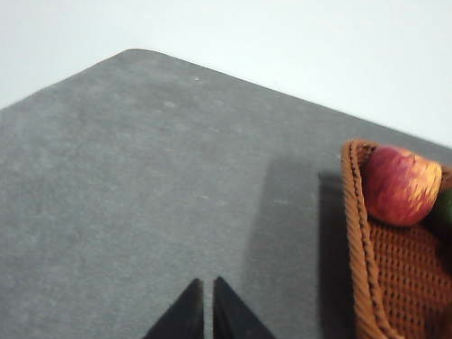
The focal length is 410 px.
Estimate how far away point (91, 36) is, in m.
0.724
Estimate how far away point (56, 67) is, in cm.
76.3
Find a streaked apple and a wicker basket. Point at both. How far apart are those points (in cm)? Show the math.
Streaked apple: at (401, 180), depth ≈ 36.5 cm
Wicker basket: at (403, 286), depth ≈ 32.7 cm
Difference in the image plane ≈ 8.7 cm
Depth difference = 36.5 - 32.7 = 3.8 cm
Distance = √(difference in the image plane² + depth difference²) = √(8.7² + 3.8²) = 9.5 cm
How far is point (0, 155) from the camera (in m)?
0.351
